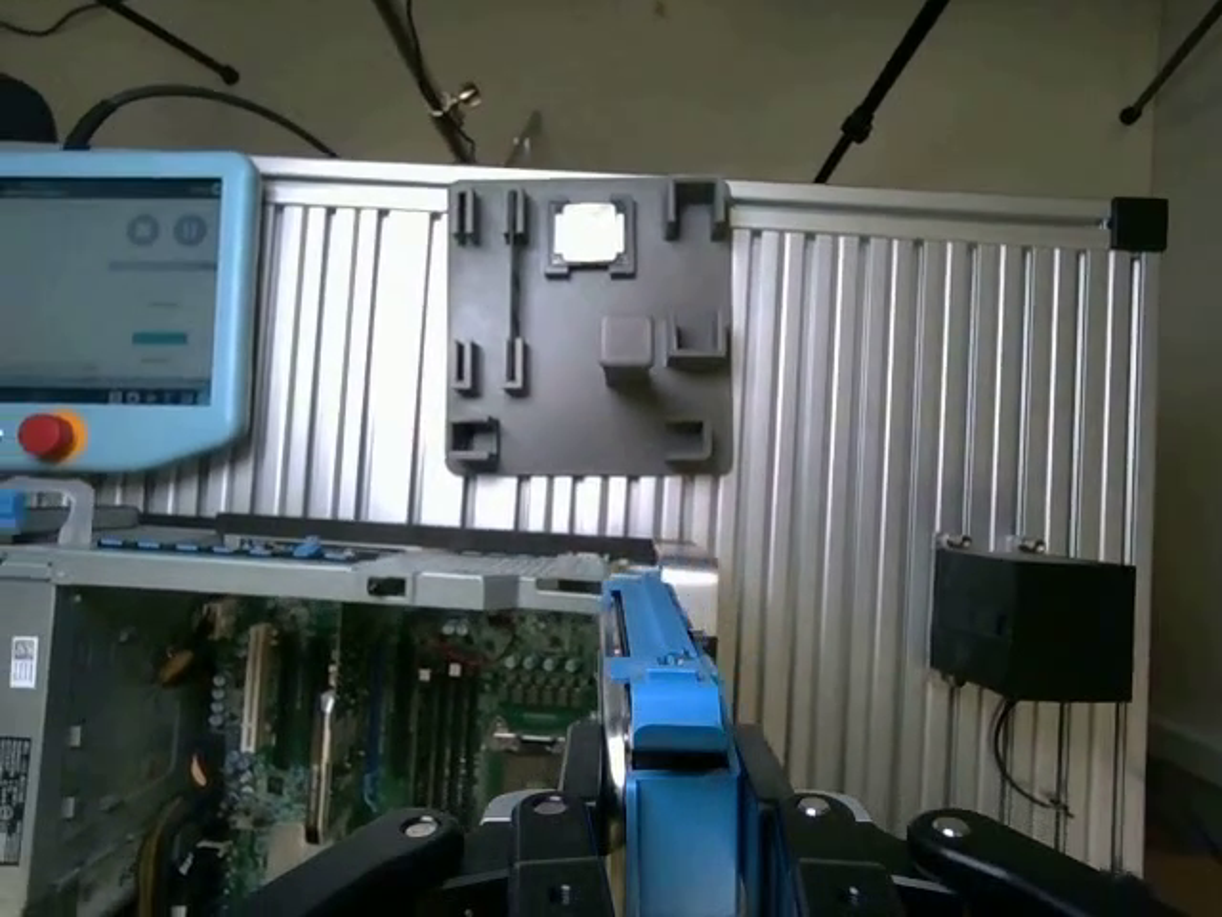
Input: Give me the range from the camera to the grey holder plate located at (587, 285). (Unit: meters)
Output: 0.547
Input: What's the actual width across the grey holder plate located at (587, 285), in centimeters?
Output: 20.2
